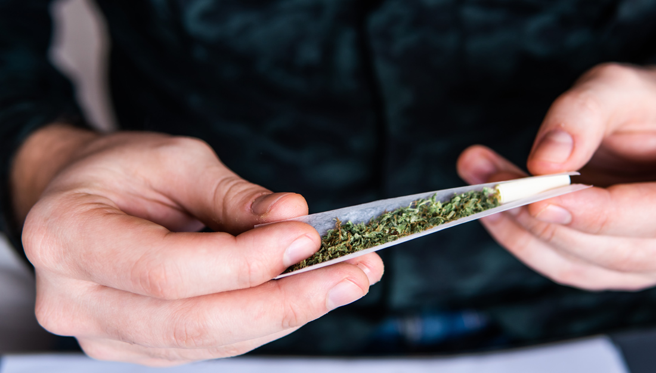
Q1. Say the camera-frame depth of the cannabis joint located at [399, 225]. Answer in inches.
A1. 5.6

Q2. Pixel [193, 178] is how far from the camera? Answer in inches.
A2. 5.2

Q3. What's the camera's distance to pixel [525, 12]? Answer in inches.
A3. 7.7

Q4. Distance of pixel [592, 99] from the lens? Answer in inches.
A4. 5.6

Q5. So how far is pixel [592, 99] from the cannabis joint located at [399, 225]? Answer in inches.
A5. 2.9

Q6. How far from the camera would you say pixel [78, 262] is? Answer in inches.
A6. 4.5

